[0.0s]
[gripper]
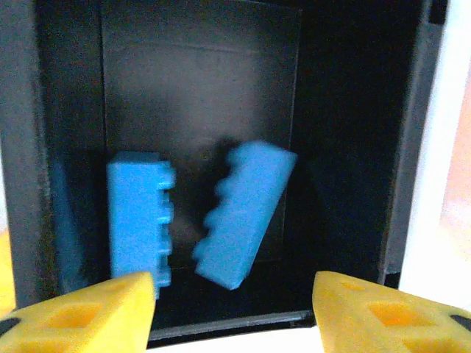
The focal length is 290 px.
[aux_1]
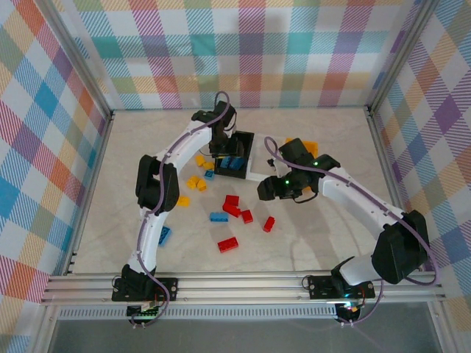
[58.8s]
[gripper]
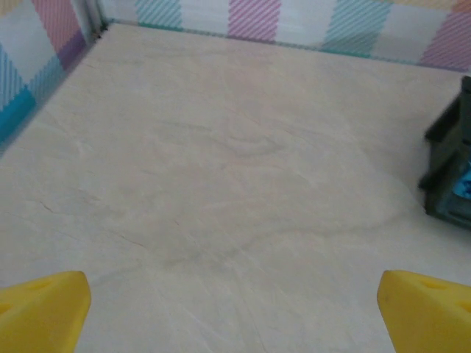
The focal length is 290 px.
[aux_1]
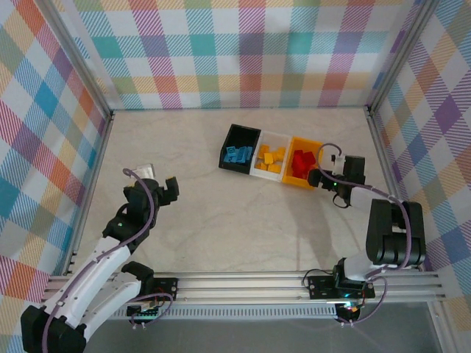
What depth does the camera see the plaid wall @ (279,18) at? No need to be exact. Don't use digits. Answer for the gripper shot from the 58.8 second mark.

Fifty centimetres.

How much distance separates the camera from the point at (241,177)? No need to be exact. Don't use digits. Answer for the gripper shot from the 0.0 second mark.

Thirteen centimetres.

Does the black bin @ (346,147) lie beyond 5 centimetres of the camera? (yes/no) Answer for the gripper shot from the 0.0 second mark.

Yes.

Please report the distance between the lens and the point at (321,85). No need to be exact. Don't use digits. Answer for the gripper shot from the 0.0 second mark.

Fourteen centimetres.

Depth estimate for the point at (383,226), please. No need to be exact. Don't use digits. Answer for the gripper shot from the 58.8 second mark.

Thirty-one centimetres.

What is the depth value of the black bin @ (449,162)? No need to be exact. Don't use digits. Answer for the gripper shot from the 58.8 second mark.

Thirty centimetres.

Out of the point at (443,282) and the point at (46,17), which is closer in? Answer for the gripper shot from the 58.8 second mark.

The point at (443,282).

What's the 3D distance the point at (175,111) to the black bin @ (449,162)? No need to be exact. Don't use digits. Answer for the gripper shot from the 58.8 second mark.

Thirty-three centimetres.

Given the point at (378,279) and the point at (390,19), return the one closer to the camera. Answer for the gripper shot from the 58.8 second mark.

The point at (378,279).

